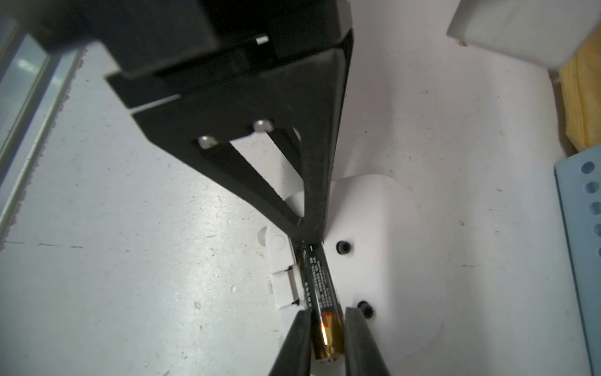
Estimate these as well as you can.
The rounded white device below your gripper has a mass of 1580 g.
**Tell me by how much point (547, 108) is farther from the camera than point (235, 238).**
Approximately 5.8 centimetres.

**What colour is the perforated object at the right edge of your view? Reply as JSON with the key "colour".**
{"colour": "blue"}

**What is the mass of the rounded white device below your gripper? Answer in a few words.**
1580 g

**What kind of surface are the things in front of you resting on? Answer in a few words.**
A scuffed, whitish flat surface

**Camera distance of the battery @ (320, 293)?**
Estimated at 10.0 centimetres.

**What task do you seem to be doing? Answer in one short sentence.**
I seem to be putting a battery into, or taking it out of, a white device.

